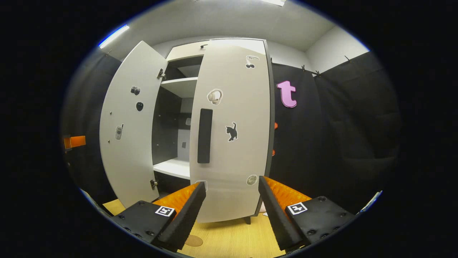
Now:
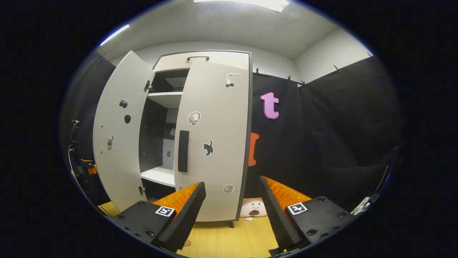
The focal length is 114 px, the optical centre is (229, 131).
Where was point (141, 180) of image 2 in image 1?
[154, 173]
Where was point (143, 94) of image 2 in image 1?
[156, 82]
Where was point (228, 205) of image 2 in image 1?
[249, 198]
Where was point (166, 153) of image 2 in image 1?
[181, 144]
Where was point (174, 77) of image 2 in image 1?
[187, 66]
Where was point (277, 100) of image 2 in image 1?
[293, 88]
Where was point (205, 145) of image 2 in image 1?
[228, 128]
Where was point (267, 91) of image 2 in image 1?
[283, 80]
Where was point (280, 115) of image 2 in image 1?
[298, 104]
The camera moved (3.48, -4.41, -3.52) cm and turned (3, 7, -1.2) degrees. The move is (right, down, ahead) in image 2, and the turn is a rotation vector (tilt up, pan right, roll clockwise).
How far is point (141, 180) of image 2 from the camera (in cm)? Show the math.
Match in image 1: (154, 173)
Lens distortion: too large to triangulate
Estimated depth: about 40.9 cm
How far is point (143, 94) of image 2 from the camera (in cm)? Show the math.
Match in image 1: (156, 82)
Lens distortion: too large to triangulate
Estimated depth: about 41.4 cm
